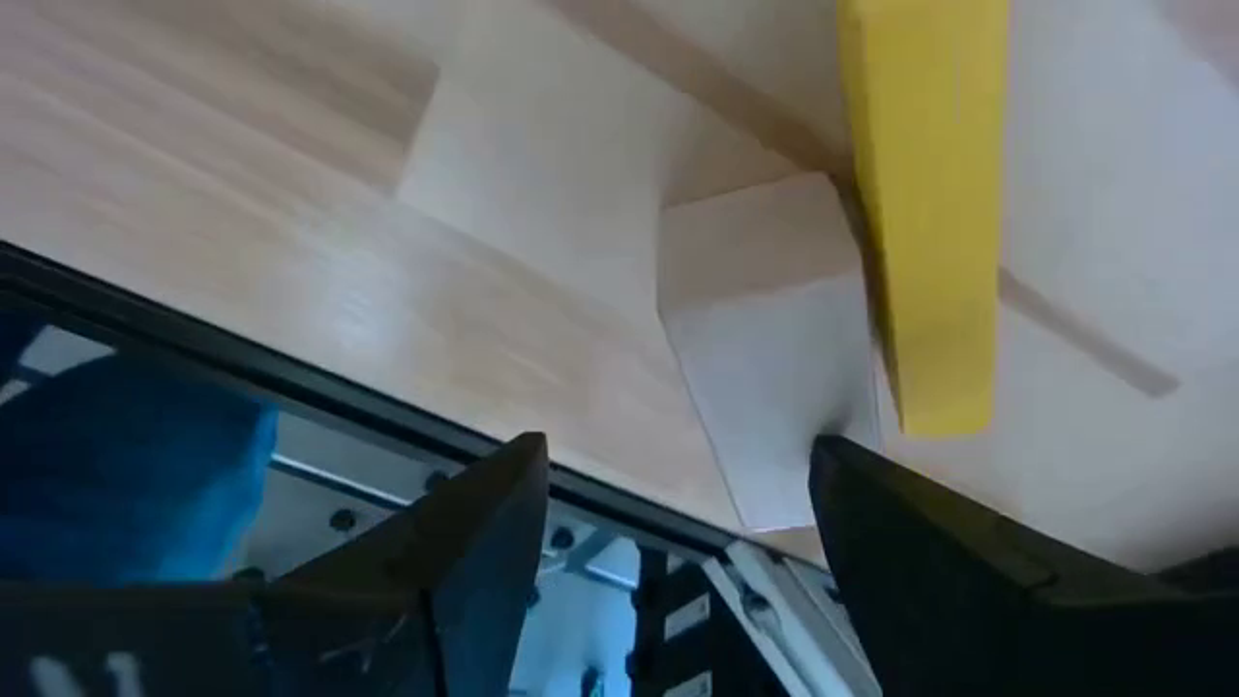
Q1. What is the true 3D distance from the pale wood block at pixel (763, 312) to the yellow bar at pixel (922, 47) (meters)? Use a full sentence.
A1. The straight-line distance between the pale wood block at pixel (763, 312) and the yellow bar at pixel (922, 47) is 0.035 meters.

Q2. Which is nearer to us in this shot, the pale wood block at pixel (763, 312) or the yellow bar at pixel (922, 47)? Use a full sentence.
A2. Between the pale wood block at pixel (763, 312) and the yellow bar at pixel (922, 47), the one closer to the camera is the yellow bar.

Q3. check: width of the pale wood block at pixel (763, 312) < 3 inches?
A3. Yes

